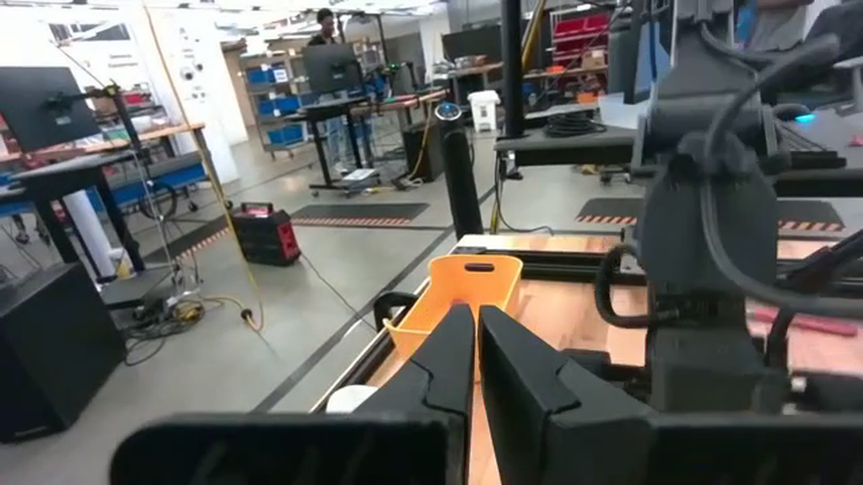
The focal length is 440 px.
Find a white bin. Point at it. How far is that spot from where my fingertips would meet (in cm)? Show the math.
Where the fingertips would meet: at (475, 322), depth ≈ 11.0 cm
White bin: at (483, 100), depth ≈ 526.2 cm
Forward = object depth − fingertip depth = 526.2 − 11.0 = 515.2 cm
Right of the fingertips ≈ 56.9 cm
Down from the fingertips ≈ -178.4 cm
Total distance = √(forward² + right² + down²) = √(515.2² + 56.9² + (-178.4)²) = 548.2 cm
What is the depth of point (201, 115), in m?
4.722
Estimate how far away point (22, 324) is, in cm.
172.4
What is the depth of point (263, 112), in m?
5.334
